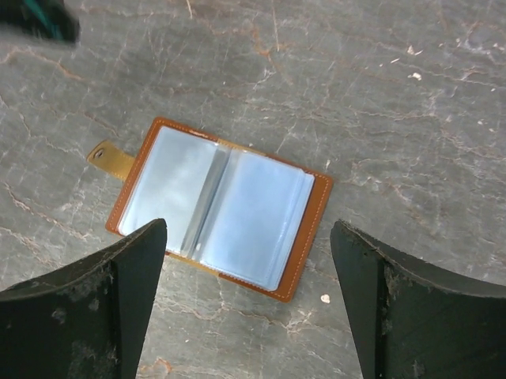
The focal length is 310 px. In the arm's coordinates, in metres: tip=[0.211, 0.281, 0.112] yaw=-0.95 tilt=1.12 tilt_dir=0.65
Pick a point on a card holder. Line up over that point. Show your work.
Card holder: pixel (241, 209)
Going straight down, the gripper lands at: (255, 241)
Gap right in the picture ≈ -0.011 m
Gap up in the picture ≈ 0.025 m
Picture right, in the arm's axes = (cos(yaw), sin(yaw)) = (cos(-0.95), sin(-0.95)) = (0.582, -0.813)
Picture up, in the arm's axes = (-sin(yaw), cos(yaw)) = (0.813, 0.582)
Move = gap right · picture right + gap up · picture up = -0.011 · (0.582, -0.813) + 0.025 · (0.813, 0.582) = (0.014, 0.023) m
Target = tip + move = (0.211, 0.281) + (0.014, 0.023) = (0.225, 0.304) m
Distance to move = √(0.014² + 0.023²) = 0.027 m
Lined up already (within 0.02 m)? 0.027 ≥ 0.02, so no
